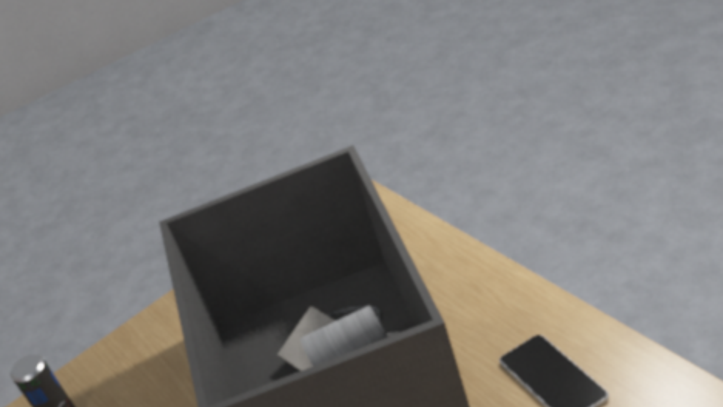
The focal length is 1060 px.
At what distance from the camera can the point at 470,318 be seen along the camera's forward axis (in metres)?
1.521

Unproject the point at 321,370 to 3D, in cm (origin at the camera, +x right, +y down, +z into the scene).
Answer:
(-4.5, 19.1, 120.9)

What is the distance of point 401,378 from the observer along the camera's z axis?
1.250 m

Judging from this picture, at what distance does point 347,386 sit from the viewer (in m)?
1.234

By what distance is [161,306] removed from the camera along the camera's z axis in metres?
1.719

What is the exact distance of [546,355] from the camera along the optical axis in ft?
4.669

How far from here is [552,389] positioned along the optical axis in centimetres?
137.7

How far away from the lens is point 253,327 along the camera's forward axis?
161.7 centimetres

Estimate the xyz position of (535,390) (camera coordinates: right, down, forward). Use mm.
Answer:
(223, 241, 1381)

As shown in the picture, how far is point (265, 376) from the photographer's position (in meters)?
1.529

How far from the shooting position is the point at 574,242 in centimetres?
284.0

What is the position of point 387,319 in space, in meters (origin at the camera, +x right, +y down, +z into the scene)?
(0.038, 0.170, 1.557)
